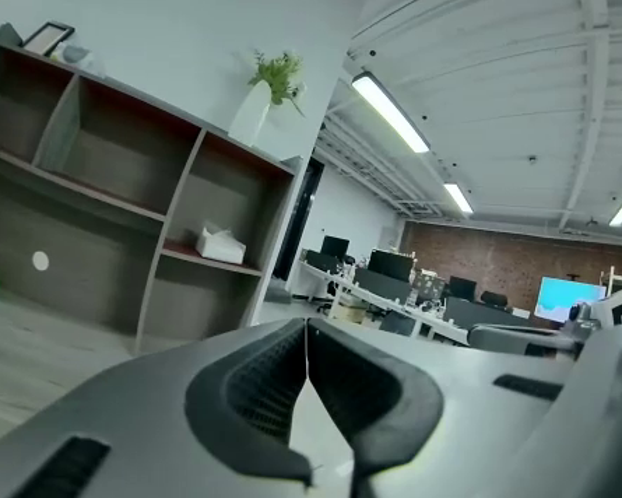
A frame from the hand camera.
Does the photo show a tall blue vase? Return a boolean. false
